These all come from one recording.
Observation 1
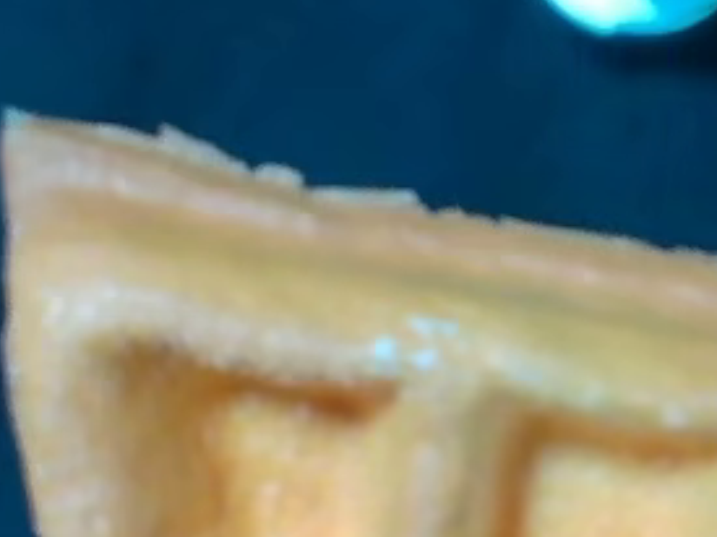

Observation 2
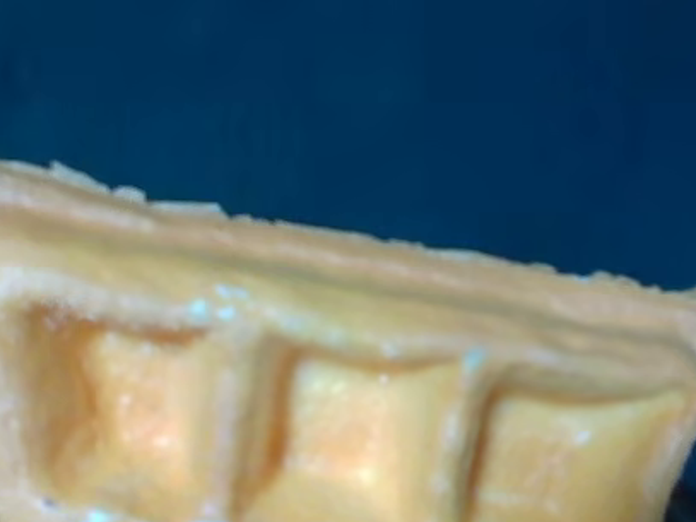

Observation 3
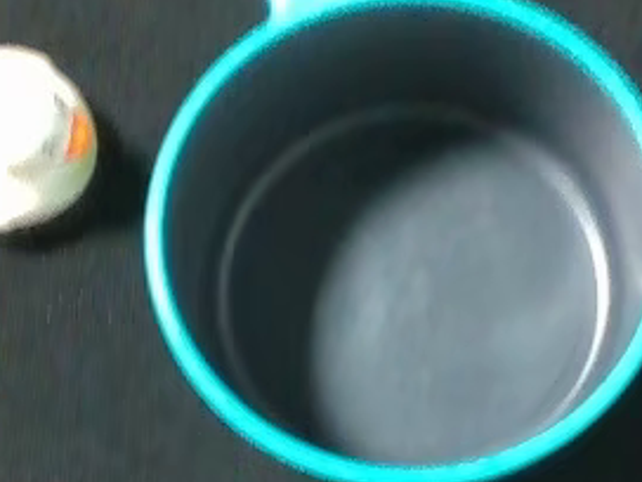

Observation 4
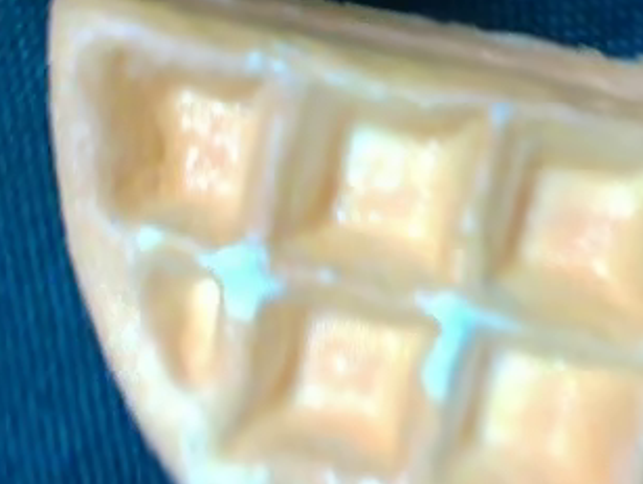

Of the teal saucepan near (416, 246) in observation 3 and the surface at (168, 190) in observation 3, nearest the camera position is the surface at (168, 190) in observation 3.
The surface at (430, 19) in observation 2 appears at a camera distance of 11.3 inches.
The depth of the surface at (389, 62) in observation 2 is 11.3 inches.
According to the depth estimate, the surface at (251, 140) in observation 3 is 13.5 inches from the camera.
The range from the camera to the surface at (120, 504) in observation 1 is 3.8 inches.
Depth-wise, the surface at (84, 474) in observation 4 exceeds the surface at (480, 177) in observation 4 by 1.6 inches.
